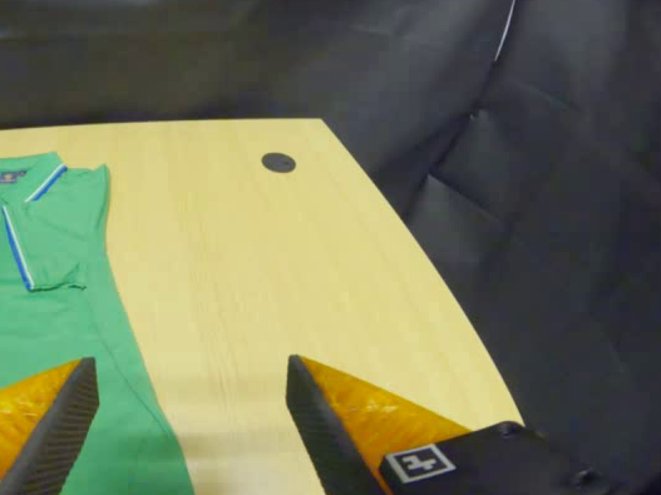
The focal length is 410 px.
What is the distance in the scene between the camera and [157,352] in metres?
0.333

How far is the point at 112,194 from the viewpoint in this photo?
1.513 feet

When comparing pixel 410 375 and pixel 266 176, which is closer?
pixel 410 375

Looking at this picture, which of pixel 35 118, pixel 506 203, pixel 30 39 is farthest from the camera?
pixel 506 203

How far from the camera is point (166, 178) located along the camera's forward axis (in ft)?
1.690

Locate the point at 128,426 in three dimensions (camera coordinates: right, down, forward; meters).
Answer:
(-0.147, 0.175, 0.272)

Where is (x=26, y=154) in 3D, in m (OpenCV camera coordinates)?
(-0.448, -0.152, 0.463)

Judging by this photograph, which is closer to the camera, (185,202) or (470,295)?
(185,202)

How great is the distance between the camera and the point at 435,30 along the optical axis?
0.688 m

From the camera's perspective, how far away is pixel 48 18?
385 mm

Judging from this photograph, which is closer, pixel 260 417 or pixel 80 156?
pixel 260 417

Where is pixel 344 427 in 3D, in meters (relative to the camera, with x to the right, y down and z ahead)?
(0.008, 0.059, 0.108)

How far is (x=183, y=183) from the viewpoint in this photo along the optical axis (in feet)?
1.693

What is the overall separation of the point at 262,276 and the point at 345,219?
0.545ft

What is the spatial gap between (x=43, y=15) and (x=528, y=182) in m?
0.982

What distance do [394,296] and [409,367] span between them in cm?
10.3

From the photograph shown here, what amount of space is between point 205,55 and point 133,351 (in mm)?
519

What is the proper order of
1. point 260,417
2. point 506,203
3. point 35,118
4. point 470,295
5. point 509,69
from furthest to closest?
point 470,295 → point 506,203 → point 509,69 → point 35,118 → point 260,417

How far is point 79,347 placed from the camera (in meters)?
0.302

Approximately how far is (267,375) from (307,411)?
0.241 meters

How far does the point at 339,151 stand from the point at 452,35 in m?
0.388

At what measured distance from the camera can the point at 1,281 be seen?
1.013 ft

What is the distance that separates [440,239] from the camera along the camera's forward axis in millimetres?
1039
